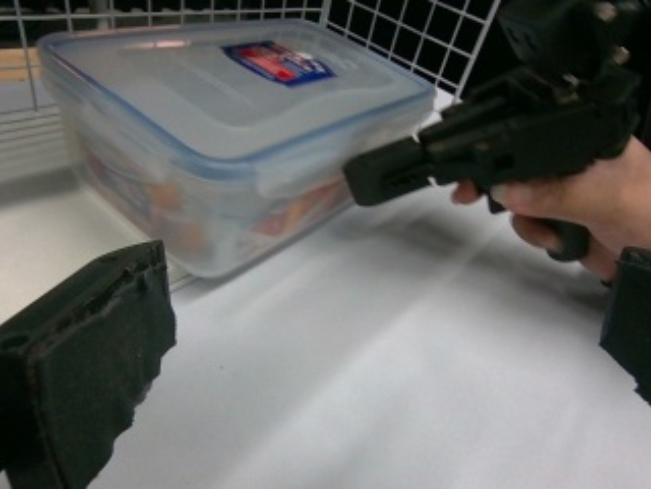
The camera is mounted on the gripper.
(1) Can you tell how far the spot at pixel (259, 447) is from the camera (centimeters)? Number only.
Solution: 17.1
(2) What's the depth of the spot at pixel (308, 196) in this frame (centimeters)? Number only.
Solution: 22.2
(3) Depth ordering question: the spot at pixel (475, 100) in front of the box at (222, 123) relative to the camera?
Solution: no
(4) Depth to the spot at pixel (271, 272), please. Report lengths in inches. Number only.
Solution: 9.5
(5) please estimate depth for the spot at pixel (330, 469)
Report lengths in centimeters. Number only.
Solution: 17.0
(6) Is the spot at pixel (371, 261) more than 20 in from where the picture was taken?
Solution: no
